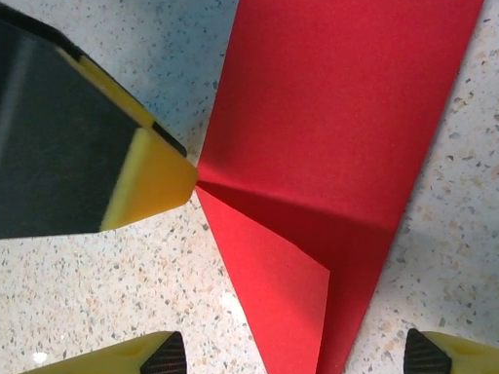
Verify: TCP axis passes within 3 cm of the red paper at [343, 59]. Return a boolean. false
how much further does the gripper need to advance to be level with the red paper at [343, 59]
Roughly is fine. Approx. 10 cm.
